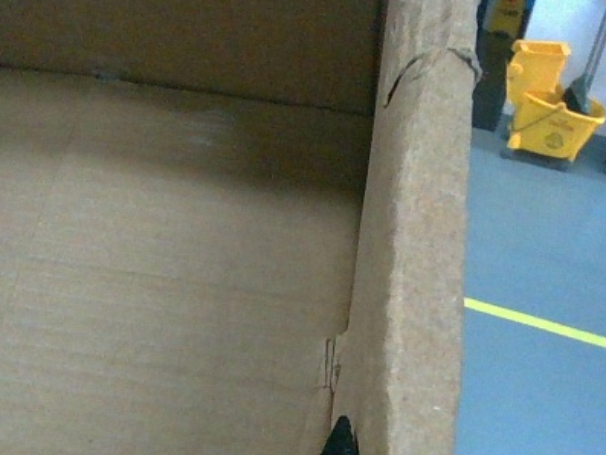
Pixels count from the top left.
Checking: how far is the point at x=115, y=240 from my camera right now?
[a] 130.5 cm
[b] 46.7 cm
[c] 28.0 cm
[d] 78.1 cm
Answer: [c]
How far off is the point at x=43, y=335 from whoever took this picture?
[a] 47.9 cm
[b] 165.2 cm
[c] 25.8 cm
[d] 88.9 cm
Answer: [c]
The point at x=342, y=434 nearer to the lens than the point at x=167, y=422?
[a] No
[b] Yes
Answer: [b]
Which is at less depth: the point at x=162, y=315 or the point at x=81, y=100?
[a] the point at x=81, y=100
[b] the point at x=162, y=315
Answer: [b]
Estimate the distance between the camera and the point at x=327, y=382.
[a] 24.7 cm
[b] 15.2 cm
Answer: [a]
